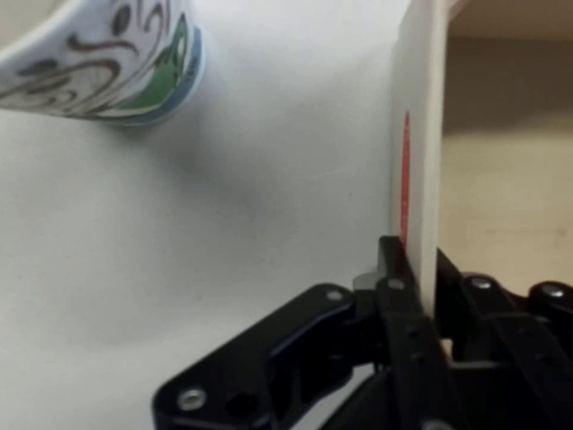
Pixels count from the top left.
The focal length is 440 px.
How do the paper cup at (91, 69) and the point at (255, 161) compare, which is closer to the camera?
1: the point at (255, 161)
2: the paper cup at (91, 69)
2
I want to know how far the wooden box at (568, 192) is from the camera.
1: 4.2 inches
2: 7.3 inches
3: 2.4 inches
4: 1.4 inches
2
What's the camera's distance to the point at (246, 160)?
1: 3.4 inches
2: 16.0 inches
3: 7.3 inches
3
